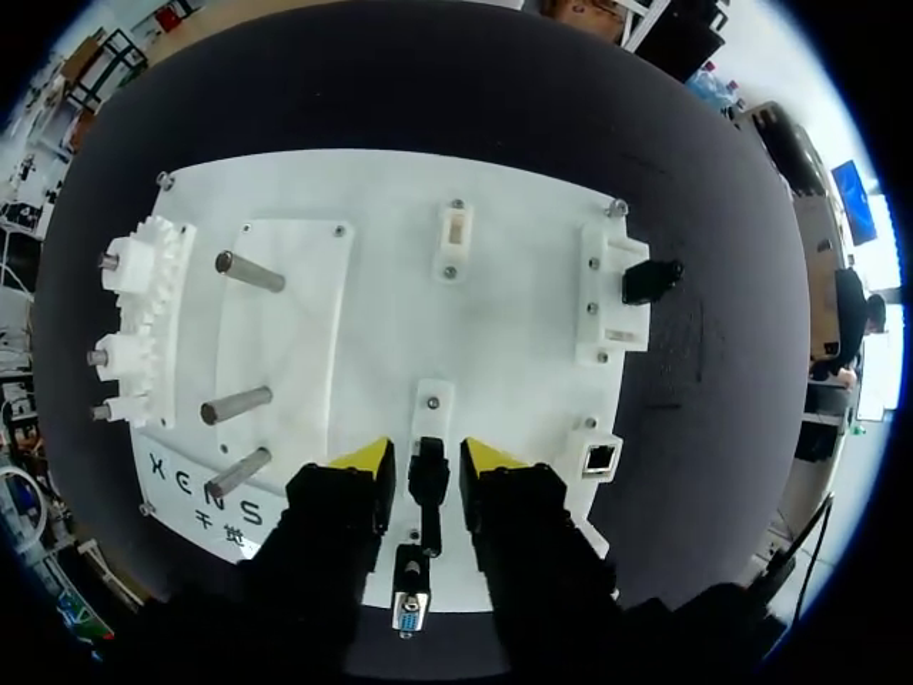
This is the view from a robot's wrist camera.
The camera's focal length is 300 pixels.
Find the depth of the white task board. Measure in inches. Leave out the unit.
4.8
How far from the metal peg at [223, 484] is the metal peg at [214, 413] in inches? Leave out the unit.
1.1
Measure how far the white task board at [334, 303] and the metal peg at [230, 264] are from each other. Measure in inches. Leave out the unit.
2.0
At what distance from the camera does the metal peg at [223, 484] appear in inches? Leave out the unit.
3.0
